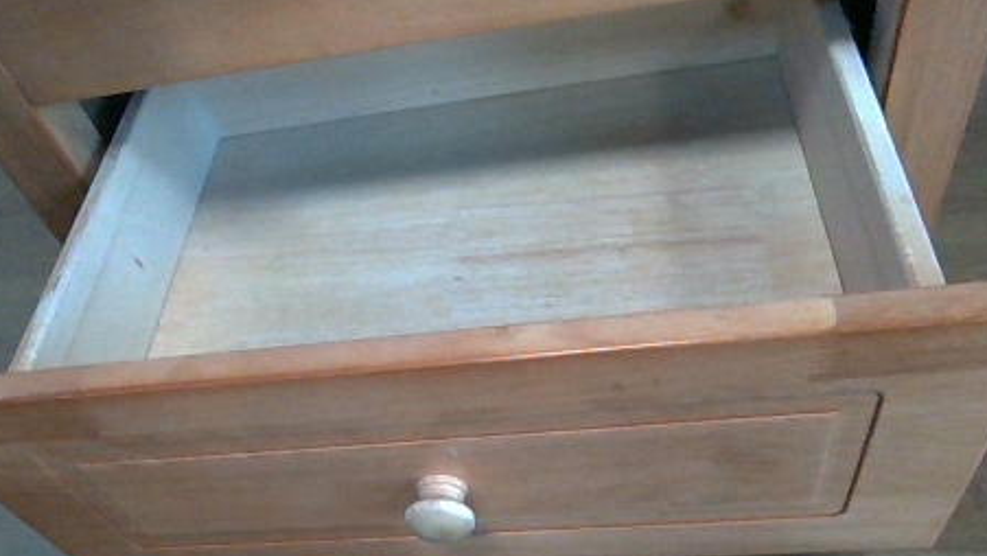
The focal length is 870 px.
How wide should I open the fingers to get around the round pale knob?
A) 0.04 meters B) 0.02 meters
Answer: B
Estimate how far from the lens the drawer at pixel (598, 270) is.
A) 0.19 meters B) 0.42 meters
Answer: B
